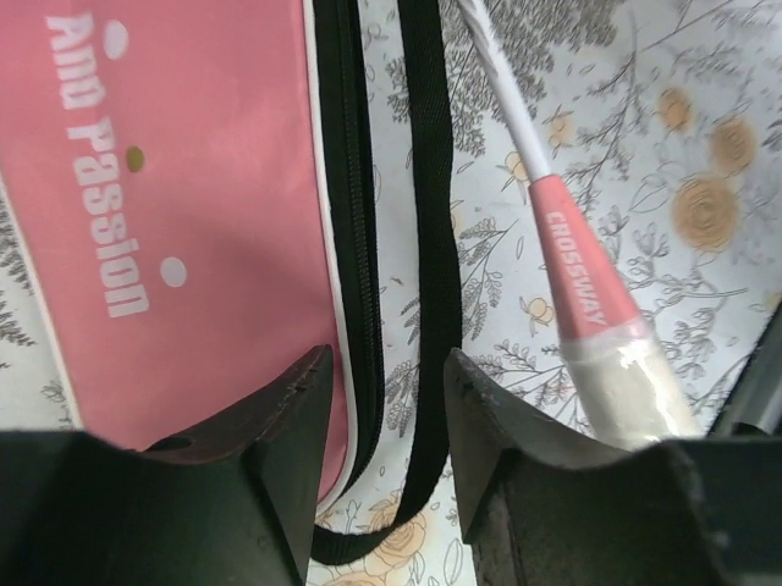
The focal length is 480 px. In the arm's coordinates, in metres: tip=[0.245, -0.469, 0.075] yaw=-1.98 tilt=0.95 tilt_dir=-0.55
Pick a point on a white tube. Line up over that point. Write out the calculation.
White tube: pixel (497, 70)
Going straight down, the gripper lands at: (375, 355)
Gap right in the picture ≈ 0.024 m
Gap up in the picture ≈ 0.081 m
Picture right, in the arm's axes = (cos(yaw), sin(yaw)) = (cos(-1.98), sin(-1.98)) = (-0.398, -0.917)
Picture up, in the arm's axes = (-sin(yaw), cos(yaw)) = (0.917, -0.398)
Move = gap right · picture right + gap up · picture up = 0.024 · (-0.398, -0.917) + 0.081 · (0.917, -0.398) = (0.065, -0.054) m
Goal = tip + move = (0.245, -0.469) + (0.065, -0.054) = (0.310, -0.523) m
Length of the move = √(0.065² + (-0.054)²) = 0.085 m
Already lined up (within 0.02 m)? 0.085 ≥ 0.02, so no
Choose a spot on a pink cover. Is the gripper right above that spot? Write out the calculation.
Pink cover: pixel (183, 274)
Going straight down, the gripper lands at: (375, 355)
Gap right in the picture ≈ -0.067 m
Gap up in the picture ≈ 0.027 m
Picture right, in the arm's axes = (cos(yaw), sin(yaw)) = (cos(-1.98), sin(-1.98)) = (-0.398, -0.917)
Picture up, in the arm's axes = (-sin(yaw), cos(yaw)) = (0.917, -0.398)
Move = gap right · picture right + gap up · picture up = -0.067 · (-0.398, -0.917) + 0.027 · (0.917, -0.398) = (0.051, 0.051) m
Goal = tip + move = (0.245, -0.469) + (0.051, 0.051) = (0.296, -0.418) m
Length of the move = √(0.051² + 0.051²) = 0.072 m
Lined up (within 0.02 m)? 0.072 ≥ 0.02, so no
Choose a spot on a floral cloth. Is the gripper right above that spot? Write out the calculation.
Floral cloth: pixel (655, 97)
Going straight down, the gripper lands at: (375, 355)
Gap right in the picture ≈ 0.149 m
Gap up in the picture ≈ 0.130 m
Picture right, in the arm's axes = (cos(yaw), sin(yaw)) = (cos(-1.98), sin(-1.98)) = (-0.398, -0.917)
Picture up, in the arm's axes = (-sin(yaw), cos(yaw)) = (0.917, -0.398)
Move = gap right · picture right + gap up · picture up = 0.149 · (-0.398, -0.917) + 0.130 · (0.917, -0.398) = (0.060, -0.188) m
Goal = tip + move = (0.245, -0.469) + (0.060, -0.188) = (0.305, -0.657) m
Length of the move = √(0.060² + (-0.188)²) = 0.197 m
Lined up (within 0.02 m)? 0.197 ≥ 0.02, so no
